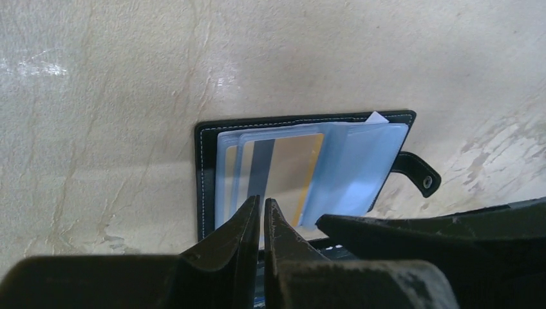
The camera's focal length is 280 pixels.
Between the spot at pixel 49,132 and the spot at pixel 216,143, the one that lies farther from the camera is the spot at pixel 216,143.
The estimated depth of the spot at pixel 237,225 from the camera is 0.10 m.
Comparing the spot at pixel 122,118 and the spot at pixel 273,84, the more distant object is the spot at pixel 273,84.
Going straight from the spot at pixel 122,118 to the spot at pixel 49,132 covers 0.03 m.
Measured in 3D, the distance from the spot at pixel 167,152 to the spot at pixel 237,225 is 0.07 m.
